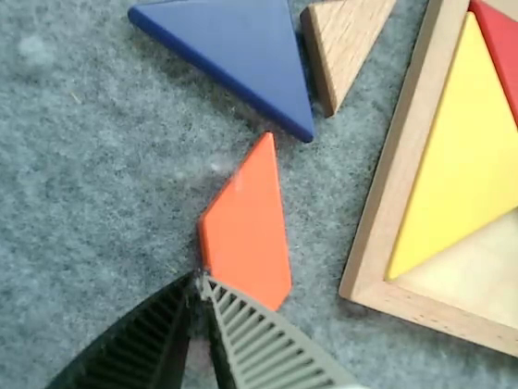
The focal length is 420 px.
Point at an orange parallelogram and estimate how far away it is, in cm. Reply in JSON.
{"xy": [247, 227], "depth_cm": 12.2}
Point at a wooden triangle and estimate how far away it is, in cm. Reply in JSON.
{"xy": [342, 42], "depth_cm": 12.6}
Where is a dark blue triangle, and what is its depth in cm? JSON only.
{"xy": [236, 46], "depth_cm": 11.9}
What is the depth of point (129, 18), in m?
0.115
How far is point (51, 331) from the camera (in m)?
0.119
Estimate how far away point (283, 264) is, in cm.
12.5
